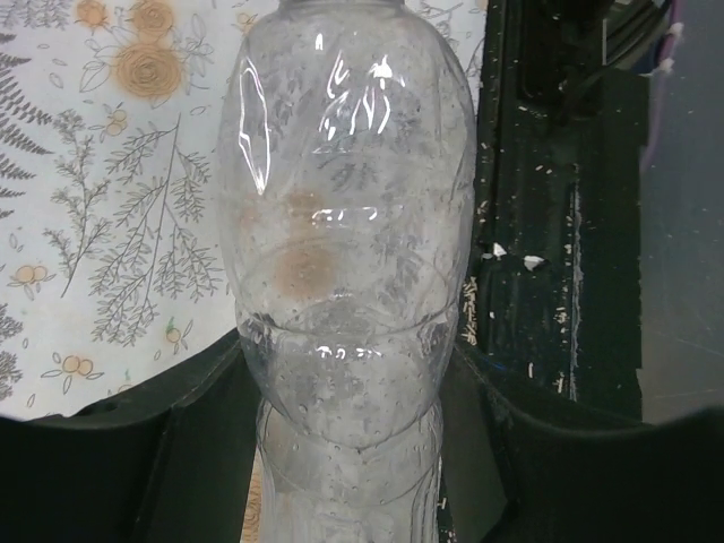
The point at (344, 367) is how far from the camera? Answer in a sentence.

It's 9 cm away.

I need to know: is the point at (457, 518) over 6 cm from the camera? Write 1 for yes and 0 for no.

1

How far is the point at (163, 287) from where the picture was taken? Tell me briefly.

27 cm or so.

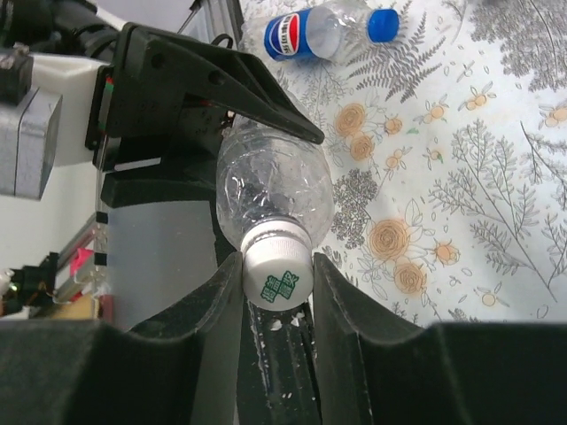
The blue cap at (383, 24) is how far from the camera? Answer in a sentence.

It's 34 cm away.

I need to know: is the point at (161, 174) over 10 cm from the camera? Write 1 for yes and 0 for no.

1

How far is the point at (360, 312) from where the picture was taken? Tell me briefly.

8 cm or so.

